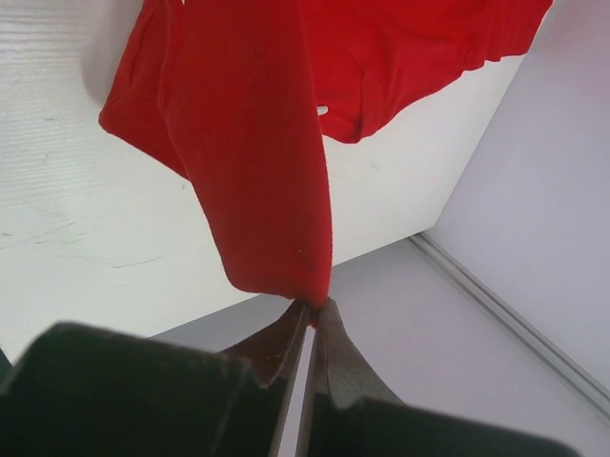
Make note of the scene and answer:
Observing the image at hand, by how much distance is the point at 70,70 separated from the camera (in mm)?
242

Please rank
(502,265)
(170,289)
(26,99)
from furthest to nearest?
(502,265) → (170,289) → (26,99)

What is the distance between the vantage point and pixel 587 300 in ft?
1.970

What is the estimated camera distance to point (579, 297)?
60.9 cm

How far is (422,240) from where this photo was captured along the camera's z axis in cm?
72.9

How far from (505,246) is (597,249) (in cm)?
13.5

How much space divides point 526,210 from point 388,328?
31.0 cm

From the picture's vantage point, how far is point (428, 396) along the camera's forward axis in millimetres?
503

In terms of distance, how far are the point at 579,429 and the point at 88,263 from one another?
2.079ft

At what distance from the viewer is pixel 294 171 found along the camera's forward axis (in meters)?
0.148

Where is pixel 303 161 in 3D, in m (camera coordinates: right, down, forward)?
(-0.001, -0.029, 0.147)

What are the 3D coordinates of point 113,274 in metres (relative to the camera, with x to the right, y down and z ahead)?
(-0.185, 0.040, 0.356)

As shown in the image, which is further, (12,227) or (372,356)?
(372,356)

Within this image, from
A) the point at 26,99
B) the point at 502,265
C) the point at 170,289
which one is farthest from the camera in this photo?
the point at 502,265

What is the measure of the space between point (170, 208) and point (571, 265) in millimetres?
619

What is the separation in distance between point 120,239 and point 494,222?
60.8 centimetres

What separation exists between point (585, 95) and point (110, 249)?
2.021 feet

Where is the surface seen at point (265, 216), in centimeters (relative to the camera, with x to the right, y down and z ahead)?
(-1.7, -0.7, 15.4)

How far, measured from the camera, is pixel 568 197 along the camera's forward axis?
0.566 meters

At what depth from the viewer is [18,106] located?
23.4cm

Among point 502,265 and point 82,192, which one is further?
point 502,265

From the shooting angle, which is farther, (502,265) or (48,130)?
(502,265)

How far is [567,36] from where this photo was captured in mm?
488
